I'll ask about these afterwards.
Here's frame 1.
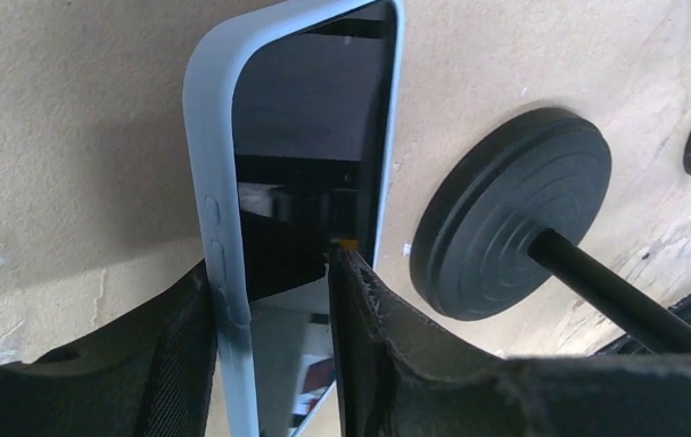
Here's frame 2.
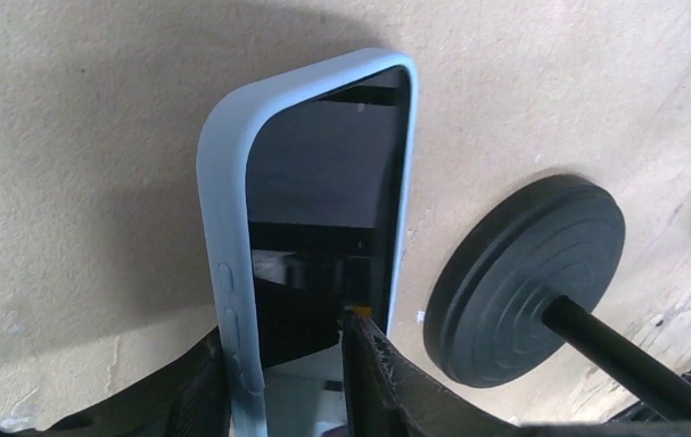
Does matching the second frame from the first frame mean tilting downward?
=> no
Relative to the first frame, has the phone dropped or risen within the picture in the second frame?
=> dropped
